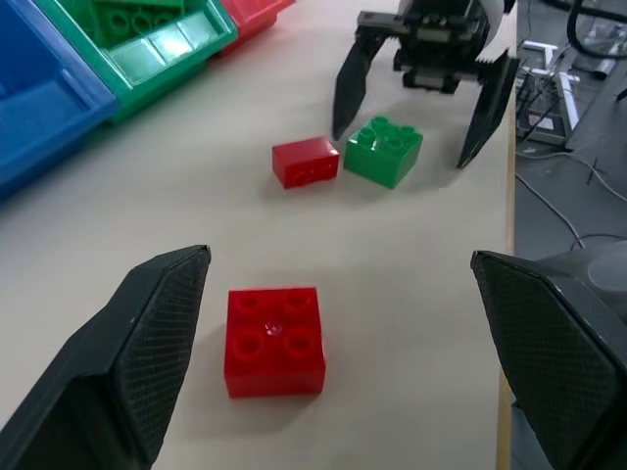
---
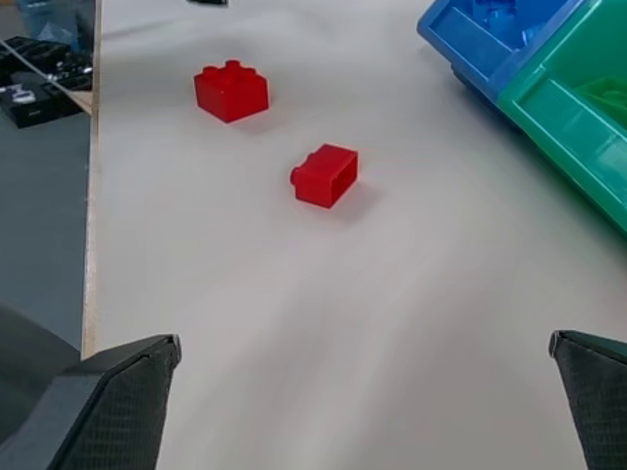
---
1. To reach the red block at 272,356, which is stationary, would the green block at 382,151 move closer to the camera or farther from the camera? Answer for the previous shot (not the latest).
Closer.
